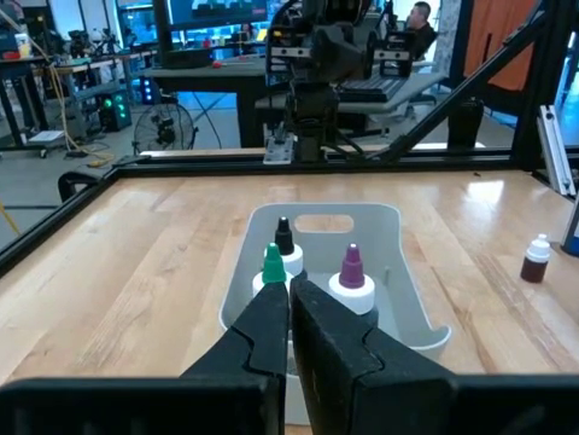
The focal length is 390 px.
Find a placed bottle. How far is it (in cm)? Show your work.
Pixel: (537, 254)
Edge pixels: (530, 282), (543, 234)
Size in the image = √((543 − 530)² + (282 − 234)²) = 50 px
Real size ≈ 4.9 cm
Depth = focal length × real size ÷ size in the image = 390 × 4.9 ÷ 50 = 38.2 cm
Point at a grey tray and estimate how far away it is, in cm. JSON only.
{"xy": [375, 233], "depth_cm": 38.2}
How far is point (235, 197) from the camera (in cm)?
63.0
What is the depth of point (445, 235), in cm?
48.7
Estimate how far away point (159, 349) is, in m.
0.34
